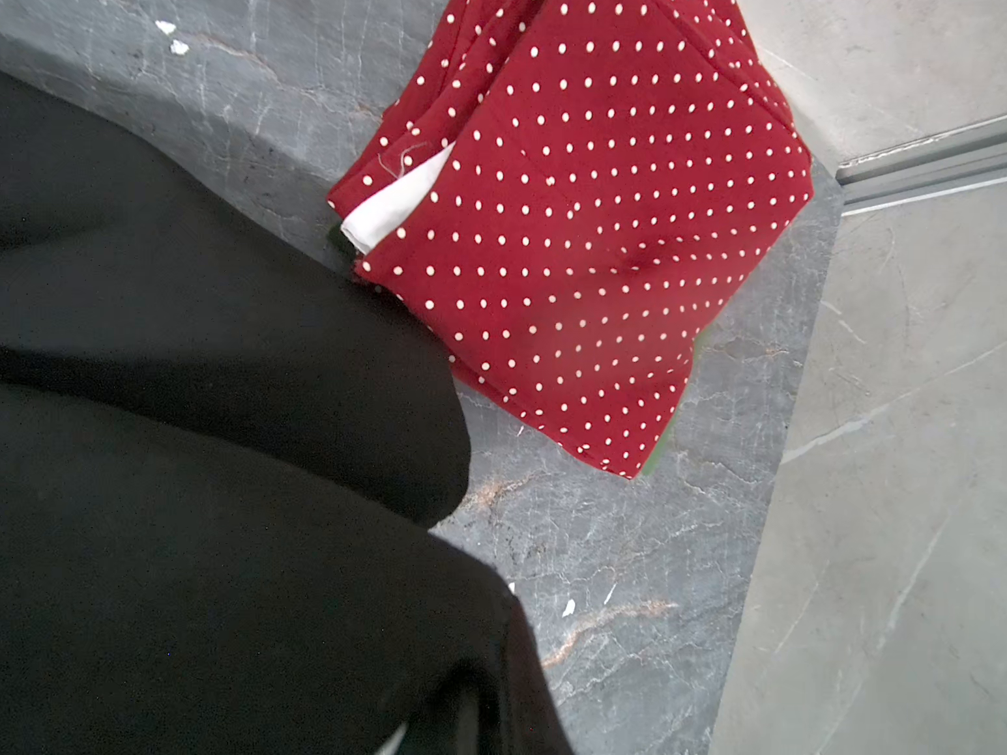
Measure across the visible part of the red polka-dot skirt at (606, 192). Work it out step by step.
Physical size ≈ 19.2 cm
Edge pixels: (415, 73), (745, 278)
Apparent size = sqrt((745 - 415)^2 + (278 - 73)^2) = 388 px
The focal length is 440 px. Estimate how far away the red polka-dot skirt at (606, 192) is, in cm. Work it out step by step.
Depth = focal length * physical size / apparent size = 440 * 19.2 / 388 = 21.8 cm
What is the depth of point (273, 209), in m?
0.187
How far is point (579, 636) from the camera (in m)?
0.278
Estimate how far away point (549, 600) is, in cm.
26.6
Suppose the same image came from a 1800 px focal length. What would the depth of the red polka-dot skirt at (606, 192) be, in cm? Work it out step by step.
Depth = focal length * physical size / apparent size = 1800 * 19.2 / 388 = 89.1 cm
